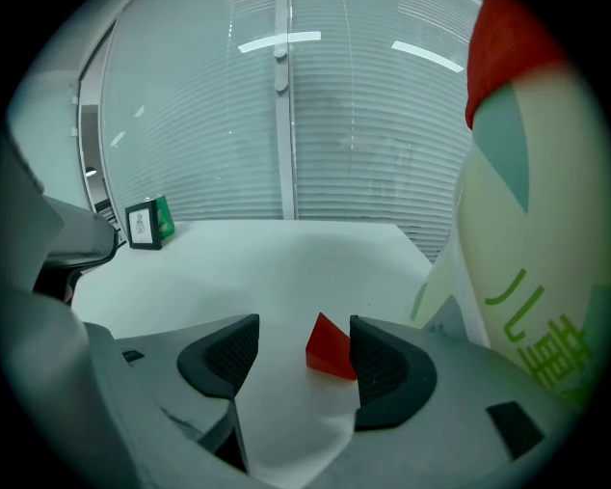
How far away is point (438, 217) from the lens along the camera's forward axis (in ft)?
1.100

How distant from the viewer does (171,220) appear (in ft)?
0.977

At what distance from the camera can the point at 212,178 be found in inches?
14.13

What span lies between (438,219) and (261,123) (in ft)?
1.800

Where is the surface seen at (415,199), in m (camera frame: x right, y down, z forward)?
(0.296, -0.120, 0.324)

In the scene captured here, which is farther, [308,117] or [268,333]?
[308,117]

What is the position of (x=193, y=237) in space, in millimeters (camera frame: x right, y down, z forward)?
(-256, -15, 283)

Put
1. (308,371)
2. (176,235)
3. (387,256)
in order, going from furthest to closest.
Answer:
(176,235) → (387,256) → (308,371)

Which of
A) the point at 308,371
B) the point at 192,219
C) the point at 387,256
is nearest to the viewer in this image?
the point at 308,371

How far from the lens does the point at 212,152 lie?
0.321 m

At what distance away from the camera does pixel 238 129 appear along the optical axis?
289 mm

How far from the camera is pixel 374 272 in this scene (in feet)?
0.603

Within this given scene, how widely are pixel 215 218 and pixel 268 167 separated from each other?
0.243 metres

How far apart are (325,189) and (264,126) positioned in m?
0.217

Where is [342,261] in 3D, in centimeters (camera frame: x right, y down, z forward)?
(5.4, 2.5, 20.6)

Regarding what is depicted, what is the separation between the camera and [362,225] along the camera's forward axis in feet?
1.039

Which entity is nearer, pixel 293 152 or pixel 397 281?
pixel 397 281

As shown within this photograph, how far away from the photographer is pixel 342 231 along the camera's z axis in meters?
0.288

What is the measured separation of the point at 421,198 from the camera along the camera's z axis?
0.320 metres

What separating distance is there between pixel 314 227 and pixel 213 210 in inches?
13.22

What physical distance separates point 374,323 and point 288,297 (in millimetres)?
99

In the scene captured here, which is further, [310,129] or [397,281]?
[310,129]

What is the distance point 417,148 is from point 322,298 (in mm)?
403
